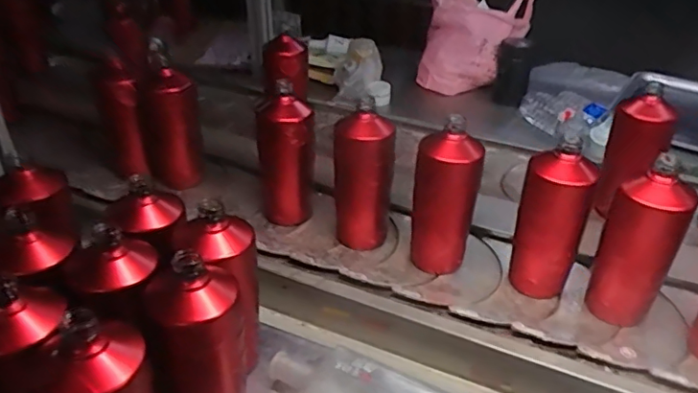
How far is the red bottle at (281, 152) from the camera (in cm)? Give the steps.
Edges: (285, 79), (285, 226)
Physical span ≈ 21.8 cm
Apparent span = 226 − 79 = 147 px
Focal length ≈ 570 px
Depth = focal length × physical span / apparent span = 570 × 21.8 / 147 = 84.5 cm
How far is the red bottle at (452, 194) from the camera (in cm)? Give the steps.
Edges: (456, 113), (435, 275)
Physical span ≈ 21.5 cm
Apparent span = √((456 − 435)² + (275 − 113)²) = 163 px
Depth = focal length × physical span / apparent span = 570 × 21.5 / 163 = 75.2 cm
